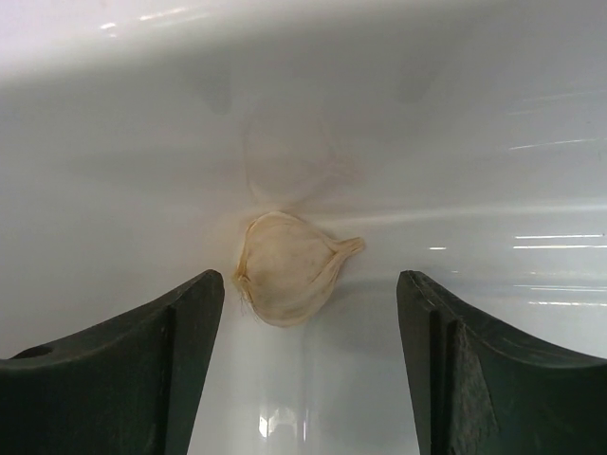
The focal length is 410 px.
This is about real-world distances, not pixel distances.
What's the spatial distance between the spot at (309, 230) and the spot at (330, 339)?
5.2 cm
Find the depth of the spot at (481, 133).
17.1 cm
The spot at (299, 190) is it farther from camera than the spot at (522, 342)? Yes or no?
Yes
